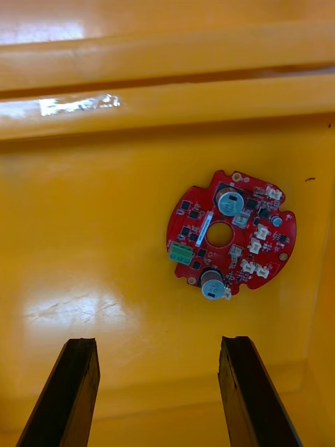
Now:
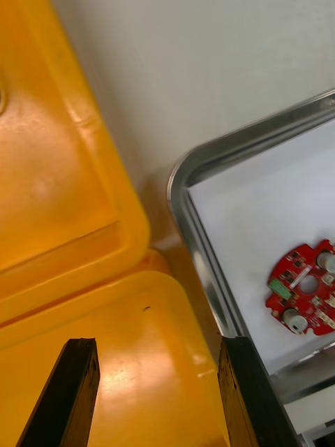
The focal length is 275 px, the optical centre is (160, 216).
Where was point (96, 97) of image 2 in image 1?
out of view
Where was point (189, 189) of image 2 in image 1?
out of view
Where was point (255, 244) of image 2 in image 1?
out of view
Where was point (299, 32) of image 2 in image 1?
out of view
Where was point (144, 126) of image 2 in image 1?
out of view
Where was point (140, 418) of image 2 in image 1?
[233, 315]
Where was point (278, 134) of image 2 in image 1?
out of view
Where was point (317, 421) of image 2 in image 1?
out of view
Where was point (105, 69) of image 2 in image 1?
out of view
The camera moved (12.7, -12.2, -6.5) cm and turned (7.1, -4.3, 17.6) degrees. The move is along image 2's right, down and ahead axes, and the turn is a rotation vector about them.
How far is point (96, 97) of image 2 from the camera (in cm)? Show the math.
In image 1: out of view, so can't triangulate
Depth by eye ≈ 21.6 cm
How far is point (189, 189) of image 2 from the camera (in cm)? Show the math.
In image 1: out of view, so can't triangulate
Depth by eye ≈ 23.5 cm
